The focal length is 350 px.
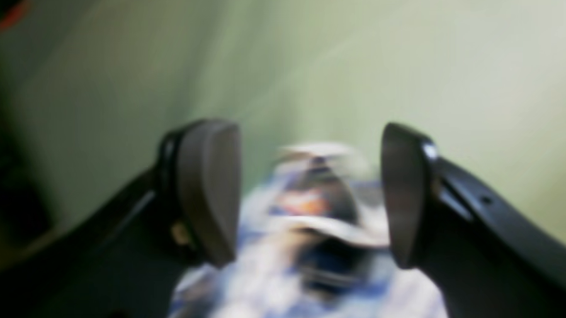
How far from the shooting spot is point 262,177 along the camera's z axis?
0.29 metres

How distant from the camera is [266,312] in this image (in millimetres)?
225

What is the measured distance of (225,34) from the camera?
38.4 centimetres

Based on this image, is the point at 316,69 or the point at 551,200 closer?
the point at 551,200

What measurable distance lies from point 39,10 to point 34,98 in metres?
0.14

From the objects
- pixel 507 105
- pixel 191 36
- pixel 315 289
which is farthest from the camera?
pixel 191 36

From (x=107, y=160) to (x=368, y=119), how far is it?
23.7 centimetres

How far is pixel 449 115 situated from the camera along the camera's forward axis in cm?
30.6

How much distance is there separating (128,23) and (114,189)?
20.9 centimetres

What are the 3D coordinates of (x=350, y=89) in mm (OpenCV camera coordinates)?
(66, -67, 331)

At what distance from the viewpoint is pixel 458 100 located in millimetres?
313

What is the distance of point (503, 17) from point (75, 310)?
1.461ft

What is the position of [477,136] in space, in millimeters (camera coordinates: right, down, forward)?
(172, -20, 292)

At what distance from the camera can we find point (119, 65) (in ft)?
1.24

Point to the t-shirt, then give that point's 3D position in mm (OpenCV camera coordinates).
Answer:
(283, 317), at (1, 105, 224)

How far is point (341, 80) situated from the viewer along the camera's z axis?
33.7 centimetres

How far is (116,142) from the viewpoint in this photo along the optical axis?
0.33 meters

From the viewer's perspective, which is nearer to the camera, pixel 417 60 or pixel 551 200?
pixel 551 200
